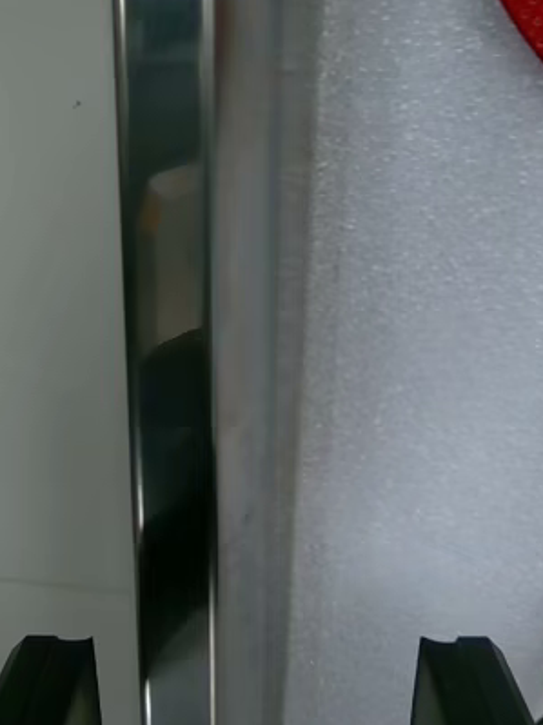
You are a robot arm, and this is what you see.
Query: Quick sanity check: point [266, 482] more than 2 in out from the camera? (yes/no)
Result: Yes.
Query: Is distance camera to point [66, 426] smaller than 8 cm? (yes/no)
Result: No.
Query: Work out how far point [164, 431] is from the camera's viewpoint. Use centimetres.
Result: 9.4 cm.
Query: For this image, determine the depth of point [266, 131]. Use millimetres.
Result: 98 mm.
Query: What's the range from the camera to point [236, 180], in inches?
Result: 3.6 in.
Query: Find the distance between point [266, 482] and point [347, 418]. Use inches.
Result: 0.7 in.
